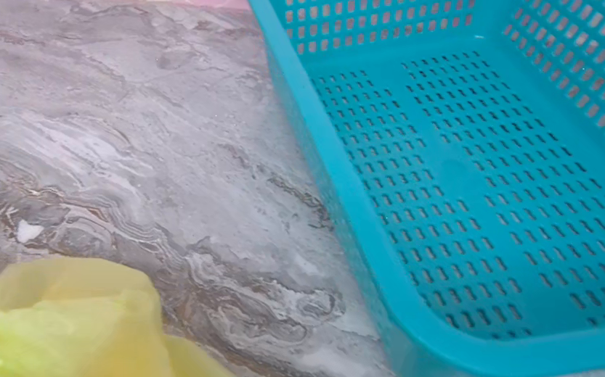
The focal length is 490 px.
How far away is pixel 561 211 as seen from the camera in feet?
1.23

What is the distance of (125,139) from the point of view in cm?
39.0

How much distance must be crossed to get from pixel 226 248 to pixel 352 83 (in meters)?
0.20

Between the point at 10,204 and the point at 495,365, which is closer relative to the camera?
the point at 495,365

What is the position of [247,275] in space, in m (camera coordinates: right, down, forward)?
(-0.037, 0.053, 0.317)

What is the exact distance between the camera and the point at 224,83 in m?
0.45

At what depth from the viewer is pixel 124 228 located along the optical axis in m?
0.33

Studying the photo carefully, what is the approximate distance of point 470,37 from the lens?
49.9 cm

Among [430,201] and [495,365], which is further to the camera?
[430,201]

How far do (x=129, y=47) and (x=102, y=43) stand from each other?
0.03m

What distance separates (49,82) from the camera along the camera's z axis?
434mm

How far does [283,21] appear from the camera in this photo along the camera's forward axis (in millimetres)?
437

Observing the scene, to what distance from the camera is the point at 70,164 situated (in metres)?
0.36

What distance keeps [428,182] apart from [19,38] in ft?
1.39

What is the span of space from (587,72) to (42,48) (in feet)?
1.53

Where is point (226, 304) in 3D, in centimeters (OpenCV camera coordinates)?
(-4.8, 6.8, 30.1)

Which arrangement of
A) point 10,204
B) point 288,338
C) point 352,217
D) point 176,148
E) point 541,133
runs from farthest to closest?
point 541,133, point 176,148, point 10,204, point 288,338, point 352,217

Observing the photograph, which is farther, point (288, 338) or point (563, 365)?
point (288, 338)

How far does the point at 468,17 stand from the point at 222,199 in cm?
27.9

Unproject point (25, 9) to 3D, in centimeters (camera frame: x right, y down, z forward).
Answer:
(-31.9, -19.9, 52.0)

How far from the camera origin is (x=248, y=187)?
367 millimetres

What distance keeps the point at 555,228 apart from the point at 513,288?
0.195 feet

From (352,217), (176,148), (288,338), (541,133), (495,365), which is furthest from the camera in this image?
(541,133)
